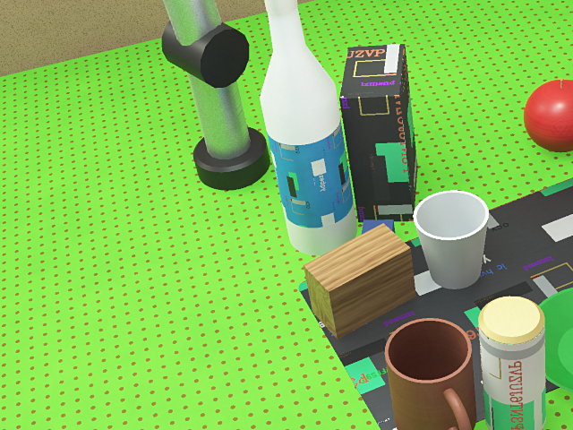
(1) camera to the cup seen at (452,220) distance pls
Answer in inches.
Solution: 44.5in
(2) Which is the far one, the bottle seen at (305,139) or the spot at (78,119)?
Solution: The spot at (78,119)
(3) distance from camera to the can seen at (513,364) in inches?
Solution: 35.3in
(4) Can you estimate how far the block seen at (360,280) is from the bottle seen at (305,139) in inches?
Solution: 5.9in
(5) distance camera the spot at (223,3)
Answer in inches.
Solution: 62.0in
